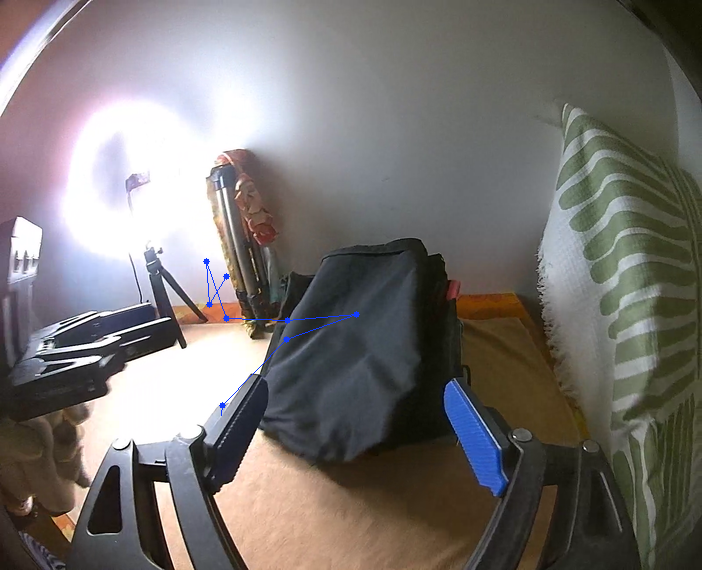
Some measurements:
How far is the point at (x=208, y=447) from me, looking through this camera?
6.4 centimeters
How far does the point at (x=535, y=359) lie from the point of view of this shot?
35.3 centimeters
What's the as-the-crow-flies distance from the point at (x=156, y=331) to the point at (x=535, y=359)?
47.1 centimeters
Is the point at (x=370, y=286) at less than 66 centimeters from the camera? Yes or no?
yes
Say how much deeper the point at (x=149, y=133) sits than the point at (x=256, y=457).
6.6 centimeters
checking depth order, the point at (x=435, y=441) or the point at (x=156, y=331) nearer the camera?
the point at (x=156, y=331)
